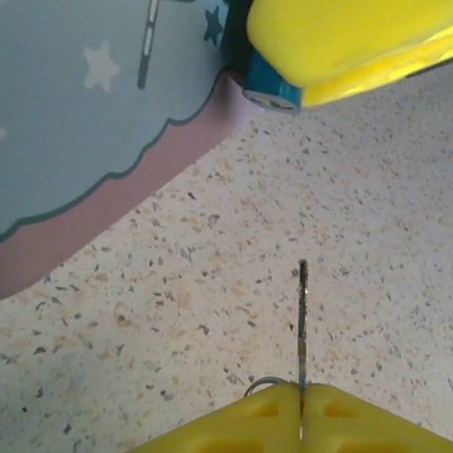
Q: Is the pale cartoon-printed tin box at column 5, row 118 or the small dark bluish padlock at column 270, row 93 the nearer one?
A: The pale cartoon-printed tin box
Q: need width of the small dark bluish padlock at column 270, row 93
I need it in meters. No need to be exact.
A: ~0.01 m
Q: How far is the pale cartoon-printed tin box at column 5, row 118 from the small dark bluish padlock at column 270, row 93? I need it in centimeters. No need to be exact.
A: ~4 cm
